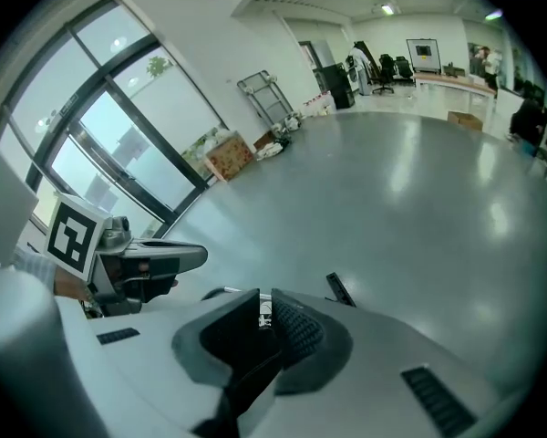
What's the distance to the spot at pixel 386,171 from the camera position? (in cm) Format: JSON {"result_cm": 78.1}
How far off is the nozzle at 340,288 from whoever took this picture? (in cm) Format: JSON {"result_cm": 51.7}
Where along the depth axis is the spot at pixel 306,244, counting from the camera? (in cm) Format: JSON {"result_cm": 75.2}
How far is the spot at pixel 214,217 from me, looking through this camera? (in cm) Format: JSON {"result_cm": 143.3}
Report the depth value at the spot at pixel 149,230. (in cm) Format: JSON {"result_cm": 177.3}
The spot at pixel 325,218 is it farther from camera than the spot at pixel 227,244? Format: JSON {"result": false}
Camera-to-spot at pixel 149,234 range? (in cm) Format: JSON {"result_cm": 178.2}
